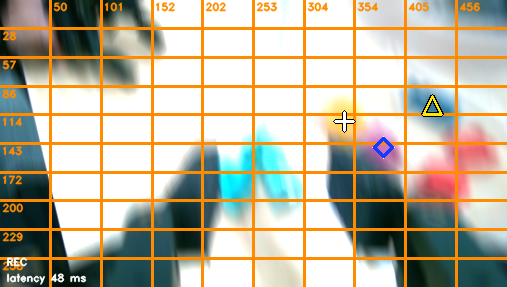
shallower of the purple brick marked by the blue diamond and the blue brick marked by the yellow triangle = The purple brick.
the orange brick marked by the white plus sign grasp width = 3.5 cm.
